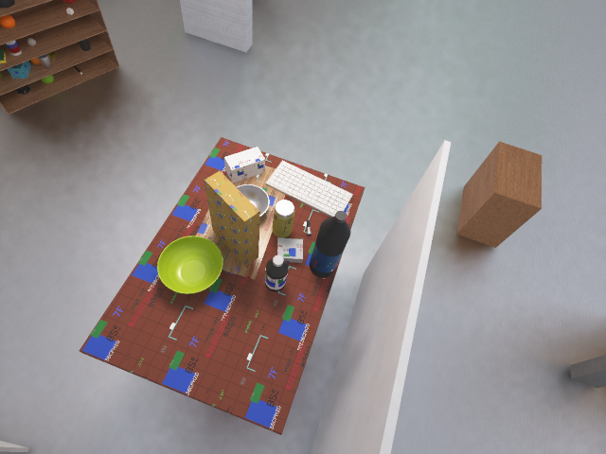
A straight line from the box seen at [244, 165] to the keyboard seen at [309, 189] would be 0.25 meters long.
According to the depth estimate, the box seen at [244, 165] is 1.35 meters from the camera.
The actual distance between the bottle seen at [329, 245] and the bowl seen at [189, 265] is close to 0.47 meters.
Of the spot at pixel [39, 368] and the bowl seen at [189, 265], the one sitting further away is the spot at pixel [39, 368].
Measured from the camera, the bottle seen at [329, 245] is 1.06 meters away.
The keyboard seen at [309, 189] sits 1.40 meters from the camera.
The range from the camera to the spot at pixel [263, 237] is 1.30 meters.
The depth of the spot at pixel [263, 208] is 1.34 meters.
